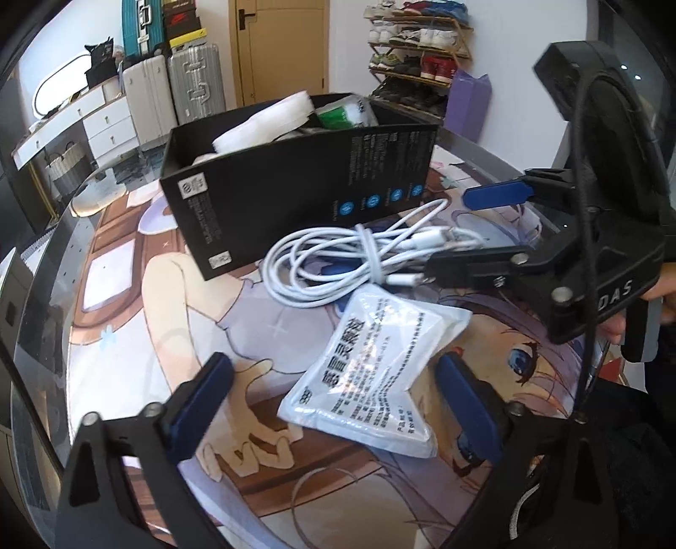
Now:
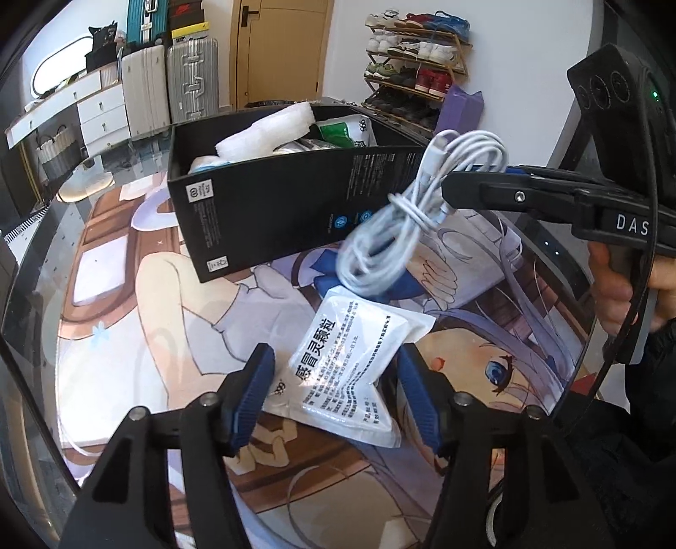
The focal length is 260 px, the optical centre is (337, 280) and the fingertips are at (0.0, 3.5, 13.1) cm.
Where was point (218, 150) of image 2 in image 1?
[216, 146]
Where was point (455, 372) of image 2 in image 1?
[476, 363]
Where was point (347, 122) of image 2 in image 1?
[344, 105]
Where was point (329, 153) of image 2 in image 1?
[325, 137]
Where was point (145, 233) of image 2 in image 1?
[151, 236]
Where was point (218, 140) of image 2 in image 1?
[215, 136]
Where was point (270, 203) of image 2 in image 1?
[267, 192]
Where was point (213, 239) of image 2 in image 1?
[213, 234]
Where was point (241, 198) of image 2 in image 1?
[238, 190]
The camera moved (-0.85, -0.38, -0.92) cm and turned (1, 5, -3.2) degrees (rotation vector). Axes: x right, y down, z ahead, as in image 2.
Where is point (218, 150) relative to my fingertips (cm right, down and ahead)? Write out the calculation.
Same point in image 1: (216, 146)
Lens distortion: large, but it mostly cancels out here
Corrected for the turn = (216, 146) rotated by (-1, -5, 3.2) degrees = (196, 138)
Disparity in x = 196 - 218 = -22 px
Pixels from centre = 196 - 337 = -141 px
Depth = (focal length · move right - pixels from centre · move ahead) / disparity = (260 · (-0.85) - (-141) · (-0.92)) / (-22) = (-221 - 129.72) / (-22) = -350.72 / (-22) = 15.9 cm
Right of the camera ≈ -8.6 cm
Down from the camera ≈ -9.5 cm
From the fingertips = (right, down, depth) - fingertips = (-8.6, -9.5, 15.9) - (0.0, 3.5, 13.1) = (-8.6, -13.0, 2.8) cm
Between the fingers? no
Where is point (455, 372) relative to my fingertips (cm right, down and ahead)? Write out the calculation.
Same point in image 1: (476, 363)
Lens distortion: too large to triangulate
Depth ≈ 13.3 cm
Right of the camera ≈ 6.9 cm
Down from the camera ≈ 5.3 cm
From the fingertips = (right, down, depth) - fingertips = (6.9, 5.3, 13.3) - (0.0, 3.5, 13.1) = (6.9, 1.8, 0.2) cm
Between the fingers? no
